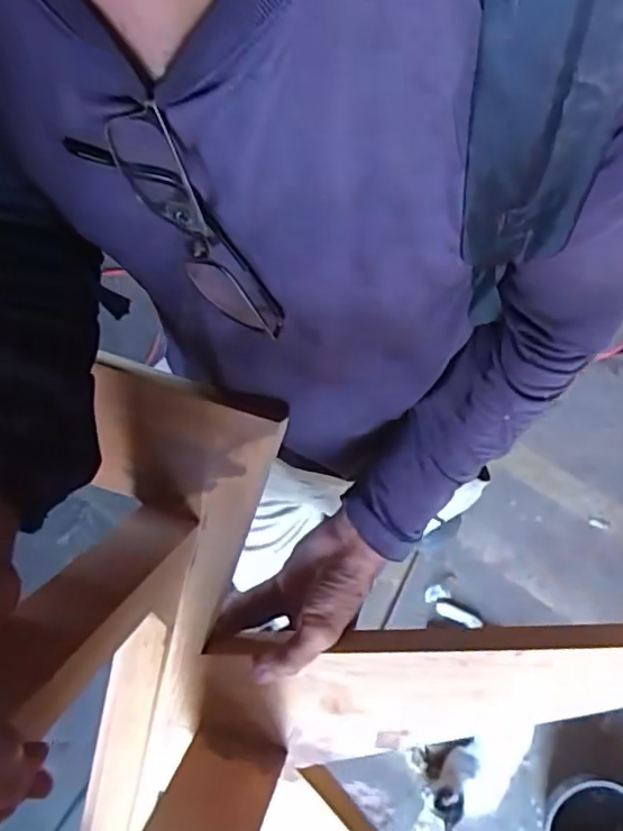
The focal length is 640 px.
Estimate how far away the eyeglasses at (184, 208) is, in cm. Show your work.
Edge pixels: (105, 121), (284, 316)
Actual size ~ 12.5 cm
Size in the image = sqrt((284 - 105)**2 + (316 - 121)**2) = 265 px
Depth = focal length * actual size / size in the image = 640 * 12.5 / 265 = 30.2 cm
